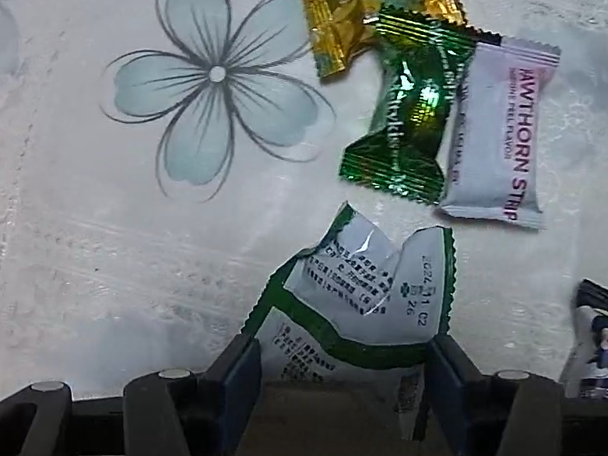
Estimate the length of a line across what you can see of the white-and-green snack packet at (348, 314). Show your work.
True size ≈ 4.6 cm
Edges: (261, 294), (435, 335)
Apparent size = sqrt((435 - 261)^2 + (335 - 294)^2) = 179 px
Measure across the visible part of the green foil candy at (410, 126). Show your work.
True size ≈ 5.8 cm
Edges: (392, 192), (440, 19)
Apparent size = sqrt((440 - 392)^2 + (192 - 19)^2) = 180 px
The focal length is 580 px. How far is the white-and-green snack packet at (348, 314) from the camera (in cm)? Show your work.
Depth = focal length * true size / apparent size = 580 * 4.6 / 179 = 14.9 cm
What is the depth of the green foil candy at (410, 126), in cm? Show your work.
Depth = focal length * true size / apparent size = 580 * 5.8 / 180 = 18.7 cm
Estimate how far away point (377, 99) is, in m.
0.193
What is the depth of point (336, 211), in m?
0.189
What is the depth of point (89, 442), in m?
0.093
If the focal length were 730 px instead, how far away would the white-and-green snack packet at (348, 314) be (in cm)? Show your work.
Depth = focal length * true size / apparent size = 730 * 4.6 / 179 = 18.8 cm
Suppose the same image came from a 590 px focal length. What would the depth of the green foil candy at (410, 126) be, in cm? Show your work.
Depth = focal length * true size / apparent size = 590 * 5.8 / 180 = 19.0 cm
